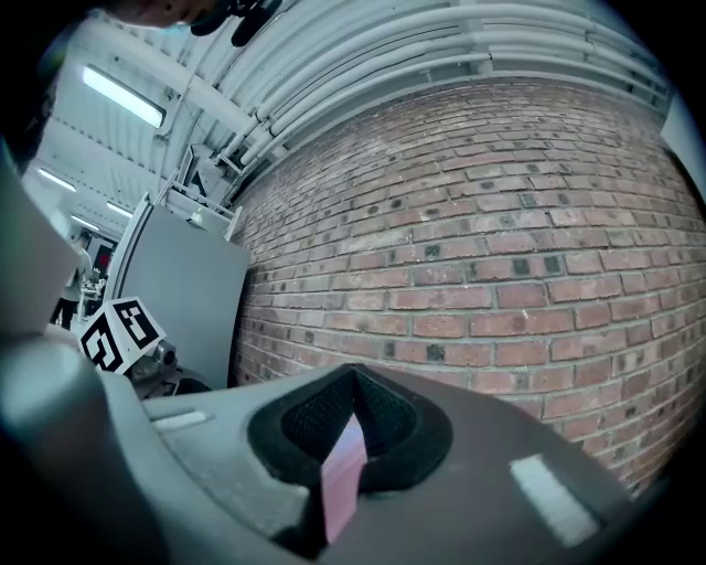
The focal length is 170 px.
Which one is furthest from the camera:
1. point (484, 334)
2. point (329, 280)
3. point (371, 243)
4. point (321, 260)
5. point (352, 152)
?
point (352, 152)

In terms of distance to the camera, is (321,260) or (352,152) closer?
(321,260)

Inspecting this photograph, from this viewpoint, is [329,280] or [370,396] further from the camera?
[329,280]

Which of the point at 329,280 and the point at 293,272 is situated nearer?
the point at 329,280

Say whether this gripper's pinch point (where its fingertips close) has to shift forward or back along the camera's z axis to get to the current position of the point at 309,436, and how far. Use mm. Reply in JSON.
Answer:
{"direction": "back", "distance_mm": 48}

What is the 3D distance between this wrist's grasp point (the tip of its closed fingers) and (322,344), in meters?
0.395

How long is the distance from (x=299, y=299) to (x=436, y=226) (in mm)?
488

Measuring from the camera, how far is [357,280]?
0.469m

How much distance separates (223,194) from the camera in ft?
5.330

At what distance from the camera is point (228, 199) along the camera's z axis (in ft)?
5.425

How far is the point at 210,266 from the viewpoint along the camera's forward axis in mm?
583

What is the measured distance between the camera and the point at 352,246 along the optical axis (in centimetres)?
51.6

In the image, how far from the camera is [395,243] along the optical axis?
1.445ft

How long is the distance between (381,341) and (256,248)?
2.925 feet

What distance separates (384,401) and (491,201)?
501 mm

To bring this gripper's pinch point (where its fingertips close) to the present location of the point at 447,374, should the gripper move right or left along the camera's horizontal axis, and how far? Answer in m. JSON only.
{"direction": "right", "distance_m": 0.203}

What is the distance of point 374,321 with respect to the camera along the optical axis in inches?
16.13

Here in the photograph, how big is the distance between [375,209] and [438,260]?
0.269 metres

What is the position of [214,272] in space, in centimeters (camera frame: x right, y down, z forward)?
(-59.3, -4.8, 59.9)

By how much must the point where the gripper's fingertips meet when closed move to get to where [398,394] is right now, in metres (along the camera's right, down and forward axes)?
(0.027, -0.004, -0.042)

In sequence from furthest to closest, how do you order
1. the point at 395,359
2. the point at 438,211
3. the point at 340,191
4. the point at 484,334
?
1. the point at 340,191
2. the point at 438,211
3. the point at 395,359
4. the point at 484,334

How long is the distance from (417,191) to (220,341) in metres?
0.962

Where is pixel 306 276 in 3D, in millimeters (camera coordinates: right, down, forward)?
(-167, -24, 591)

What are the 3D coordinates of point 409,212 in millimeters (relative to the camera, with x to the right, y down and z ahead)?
(164, -202, 442)

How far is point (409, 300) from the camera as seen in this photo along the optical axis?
37.9cm

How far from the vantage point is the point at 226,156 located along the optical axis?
1.145m

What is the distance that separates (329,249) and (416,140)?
1.807 ft
